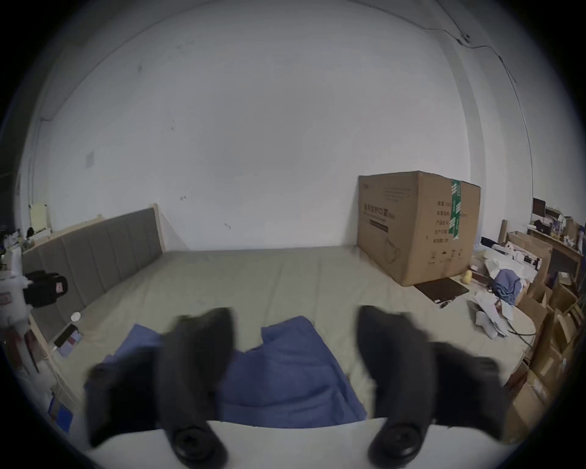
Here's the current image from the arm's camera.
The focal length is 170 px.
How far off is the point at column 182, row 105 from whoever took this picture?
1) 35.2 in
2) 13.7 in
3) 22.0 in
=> 1) 35.2 in
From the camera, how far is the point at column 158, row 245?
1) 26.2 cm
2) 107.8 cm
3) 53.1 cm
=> 2) 107.8 cm
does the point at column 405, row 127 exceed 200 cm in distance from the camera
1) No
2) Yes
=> 1) No
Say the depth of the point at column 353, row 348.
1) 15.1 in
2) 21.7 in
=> 1) 15.1 in
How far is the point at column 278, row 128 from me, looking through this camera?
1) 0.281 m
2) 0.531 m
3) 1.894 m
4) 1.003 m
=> 4) 1.003 m
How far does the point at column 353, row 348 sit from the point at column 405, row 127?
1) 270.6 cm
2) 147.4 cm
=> 2) 147.4 cm
